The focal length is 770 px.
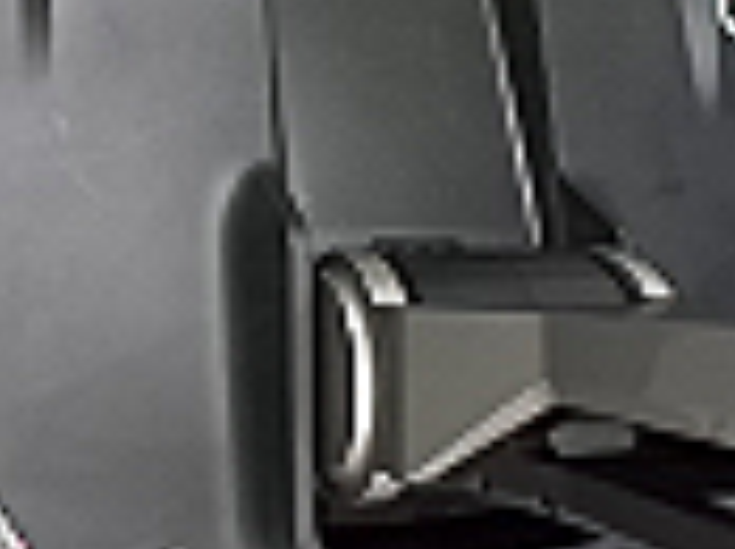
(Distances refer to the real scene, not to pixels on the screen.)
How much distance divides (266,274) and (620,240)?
0.814 feet

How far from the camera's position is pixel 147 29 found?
16.35 inches

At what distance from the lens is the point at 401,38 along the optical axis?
20.80 inches

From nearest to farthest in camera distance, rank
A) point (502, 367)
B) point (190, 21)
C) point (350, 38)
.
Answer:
1. point (502, 367)
2. point (190, 21)
3. point (350, 38)

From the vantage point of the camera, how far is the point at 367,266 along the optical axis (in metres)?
0.367

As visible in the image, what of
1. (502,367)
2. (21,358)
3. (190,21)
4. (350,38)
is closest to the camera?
(502,367)

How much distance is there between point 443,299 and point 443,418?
0.061 m

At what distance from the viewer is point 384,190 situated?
0.495 m

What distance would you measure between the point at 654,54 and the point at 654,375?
0.381 metres

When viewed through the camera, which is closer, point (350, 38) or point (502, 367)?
point (502, 367)

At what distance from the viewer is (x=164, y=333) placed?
390 mm

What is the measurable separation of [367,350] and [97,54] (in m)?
0.220

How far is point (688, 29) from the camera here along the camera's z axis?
58.0 centimetres

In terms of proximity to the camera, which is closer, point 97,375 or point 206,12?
point 97,375

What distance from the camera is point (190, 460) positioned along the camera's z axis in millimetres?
384

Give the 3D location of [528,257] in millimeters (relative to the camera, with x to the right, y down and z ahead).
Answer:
(80, -9, 401)

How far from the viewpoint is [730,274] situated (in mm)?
565

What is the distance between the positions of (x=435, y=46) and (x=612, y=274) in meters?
0.216

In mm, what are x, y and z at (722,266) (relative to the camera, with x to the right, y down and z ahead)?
(244, -7, 562)

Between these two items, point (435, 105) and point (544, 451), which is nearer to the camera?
point (544, 451)

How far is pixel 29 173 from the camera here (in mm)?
382

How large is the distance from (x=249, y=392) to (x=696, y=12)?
438 mm

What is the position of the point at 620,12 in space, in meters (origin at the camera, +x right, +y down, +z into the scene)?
(0.178, -0.187, 0.559)
